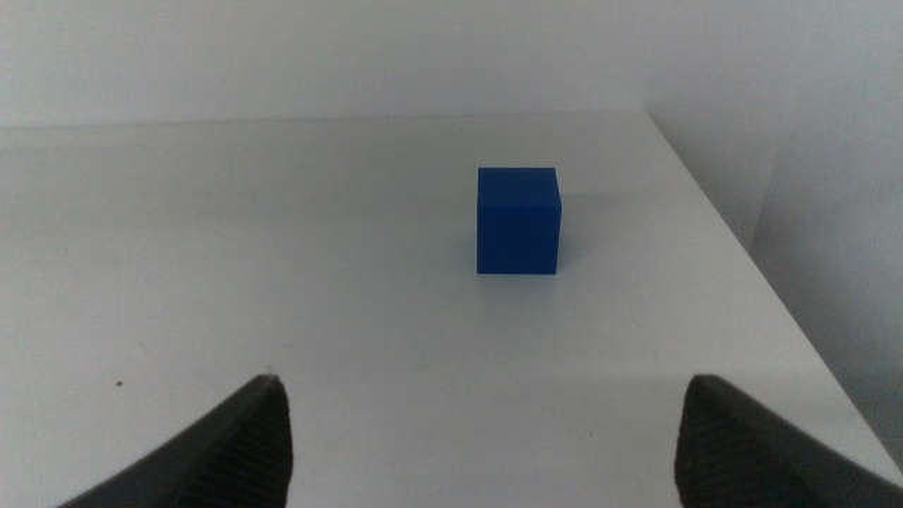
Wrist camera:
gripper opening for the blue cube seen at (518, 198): 2 inches
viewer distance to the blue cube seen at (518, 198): 15 inches
